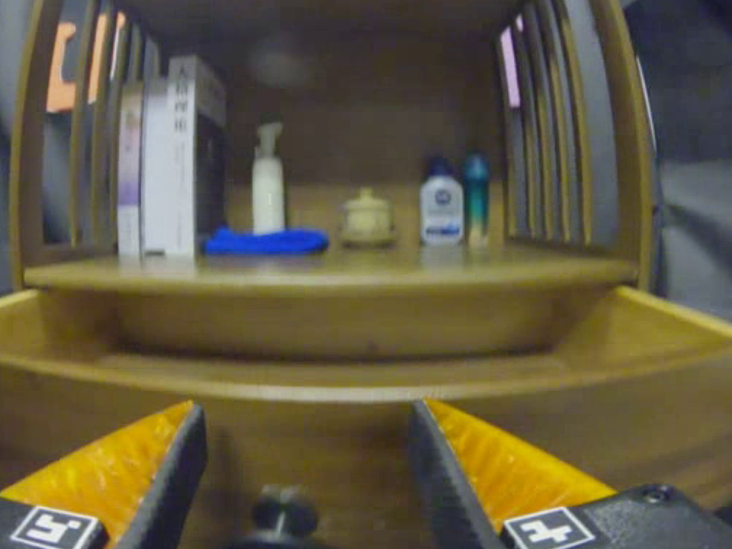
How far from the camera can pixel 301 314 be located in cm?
43.3

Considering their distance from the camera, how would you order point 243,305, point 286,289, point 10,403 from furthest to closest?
1. point 243,305
2. point 286,289
3. point 10,403

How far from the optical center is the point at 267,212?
630mm

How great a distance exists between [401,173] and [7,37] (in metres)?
1.205

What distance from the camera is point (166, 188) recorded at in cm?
51.3

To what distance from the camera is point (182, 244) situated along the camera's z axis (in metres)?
0.523

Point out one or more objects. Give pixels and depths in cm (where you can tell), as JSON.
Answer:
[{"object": "small lidded pot", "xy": [368, 218], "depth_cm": 61.3}, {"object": "white pump bottle", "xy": [267, 182], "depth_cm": 62.7}, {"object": "blue cloth", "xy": [265, 240], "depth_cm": 54.3}, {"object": "countertop stand upright books", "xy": [169, 160], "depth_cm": 50.7}, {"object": "dark round knob", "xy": [282, 536]}]

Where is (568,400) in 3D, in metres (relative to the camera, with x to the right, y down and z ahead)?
(0.073, 0.053, 0.152)

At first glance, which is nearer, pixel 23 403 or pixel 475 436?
pixel 475 436

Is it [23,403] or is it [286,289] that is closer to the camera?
[23,403]

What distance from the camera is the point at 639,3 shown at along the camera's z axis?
0.788 m

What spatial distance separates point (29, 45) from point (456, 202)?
1.908 ft

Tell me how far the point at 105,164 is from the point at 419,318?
42.8 centimetres

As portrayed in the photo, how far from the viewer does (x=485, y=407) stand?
0.497 feet

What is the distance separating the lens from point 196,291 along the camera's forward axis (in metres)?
0.339

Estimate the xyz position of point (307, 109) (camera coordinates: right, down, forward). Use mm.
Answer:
(-86, -284, 663)

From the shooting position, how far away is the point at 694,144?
76.0cm

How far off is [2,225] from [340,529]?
4.144ft
